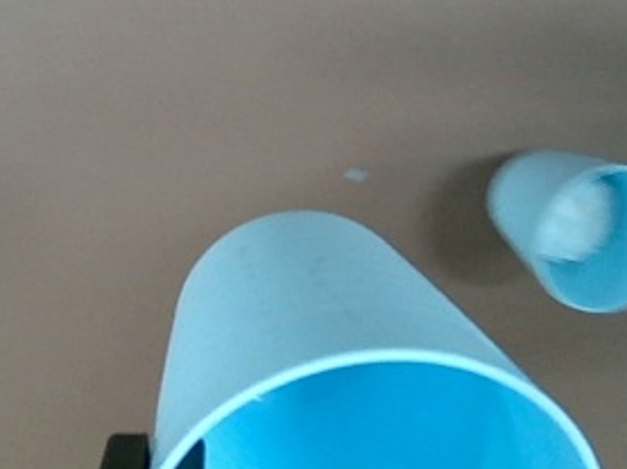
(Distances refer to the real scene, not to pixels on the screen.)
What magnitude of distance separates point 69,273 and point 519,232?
247 mm

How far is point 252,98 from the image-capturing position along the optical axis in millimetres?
474

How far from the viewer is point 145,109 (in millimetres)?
464

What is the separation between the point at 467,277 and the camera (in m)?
0.535

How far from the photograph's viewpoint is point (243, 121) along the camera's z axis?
1.566ft

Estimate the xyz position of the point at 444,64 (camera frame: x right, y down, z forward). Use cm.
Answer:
(7.1, -9.4, 49.0)

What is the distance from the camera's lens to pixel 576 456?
15.0 cm

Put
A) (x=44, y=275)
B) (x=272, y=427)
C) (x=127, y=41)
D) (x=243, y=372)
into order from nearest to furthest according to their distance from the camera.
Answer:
1. (x=243, y=372)
2. (x=272, y=427)
3. (x=127, y=41)
4. (x=44, y=275)

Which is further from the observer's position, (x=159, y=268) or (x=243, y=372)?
(x=159, y=268)

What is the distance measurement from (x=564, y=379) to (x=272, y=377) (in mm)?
474

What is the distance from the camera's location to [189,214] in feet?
1.600

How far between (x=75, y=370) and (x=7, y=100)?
0.162 meters

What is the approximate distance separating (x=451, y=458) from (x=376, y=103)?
1.039 ft

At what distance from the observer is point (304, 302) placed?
0.158 meters

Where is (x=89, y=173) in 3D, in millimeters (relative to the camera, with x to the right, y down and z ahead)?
(-123, -33, 469)

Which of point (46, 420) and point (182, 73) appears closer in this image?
point (182, 73)

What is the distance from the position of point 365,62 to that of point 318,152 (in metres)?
0.056

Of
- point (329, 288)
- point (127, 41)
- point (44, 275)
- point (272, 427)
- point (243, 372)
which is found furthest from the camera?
point (44, 275)

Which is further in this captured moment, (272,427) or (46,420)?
(46,420)

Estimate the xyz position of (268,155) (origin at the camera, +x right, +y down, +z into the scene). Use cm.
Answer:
(-2.6, -4.4, 48.6)

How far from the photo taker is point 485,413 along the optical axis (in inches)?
7.52

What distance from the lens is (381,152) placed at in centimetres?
49.9

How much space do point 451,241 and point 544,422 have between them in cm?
36.9
